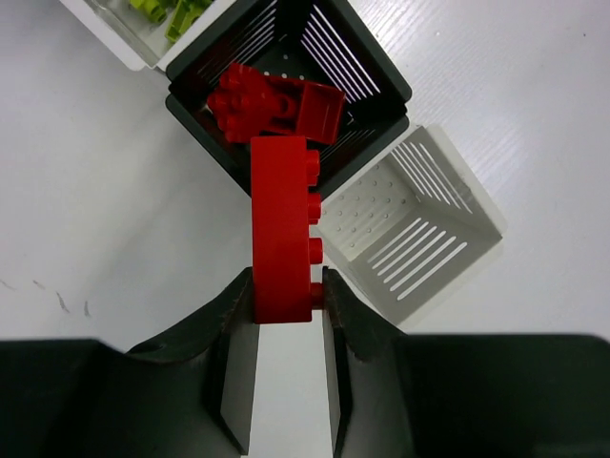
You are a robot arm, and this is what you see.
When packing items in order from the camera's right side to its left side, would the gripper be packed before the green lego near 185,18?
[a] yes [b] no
a
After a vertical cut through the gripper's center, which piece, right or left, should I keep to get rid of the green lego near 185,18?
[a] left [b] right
b
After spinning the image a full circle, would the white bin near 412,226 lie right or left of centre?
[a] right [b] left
a
